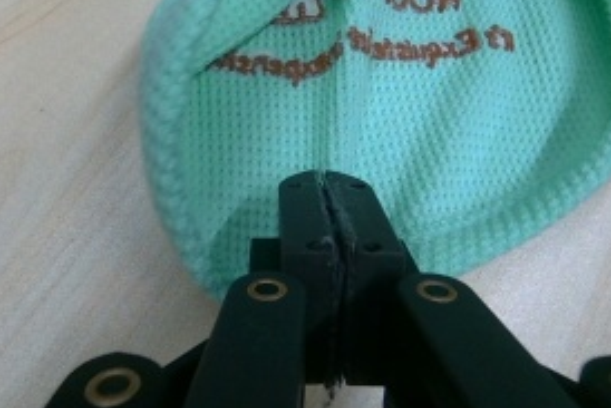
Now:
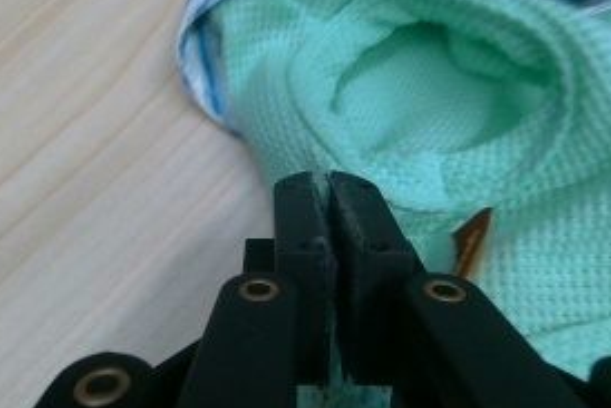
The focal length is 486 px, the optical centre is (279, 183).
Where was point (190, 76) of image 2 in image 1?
out of view
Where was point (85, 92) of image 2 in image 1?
out of view
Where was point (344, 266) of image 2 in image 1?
on the gripper
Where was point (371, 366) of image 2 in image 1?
on the gripper
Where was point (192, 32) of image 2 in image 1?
out of view
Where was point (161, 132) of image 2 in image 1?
out of view
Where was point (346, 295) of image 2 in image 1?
on the gripper
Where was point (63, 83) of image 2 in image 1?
out of view
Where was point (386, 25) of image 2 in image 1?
out of view
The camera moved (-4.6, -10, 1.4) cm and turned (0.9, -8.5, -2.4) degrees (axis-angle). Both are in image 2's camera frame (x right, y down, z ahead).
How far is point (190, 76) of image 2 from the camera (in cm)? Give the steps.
Match in image 1: out of view, so can't triangulate
Estimated depth ≈ 14.0 cm
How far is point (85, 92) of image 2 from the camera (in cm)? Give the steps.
Match in image 1: out of view, so can't triangulate
Estimated depth ≈ 15.5 cm
